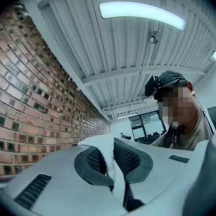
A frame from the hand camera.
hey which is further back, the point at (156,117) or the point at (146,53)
point at (156,117)

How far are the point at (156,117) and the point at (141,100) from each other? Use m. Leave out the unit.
3.04

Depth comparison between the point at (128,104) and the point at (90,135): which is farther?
point at (128,104)

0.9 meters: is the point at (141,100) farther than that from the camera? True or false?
true

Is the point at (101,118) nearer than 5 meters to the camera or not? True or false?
true

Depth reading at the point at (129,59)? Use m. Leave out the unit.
1.12

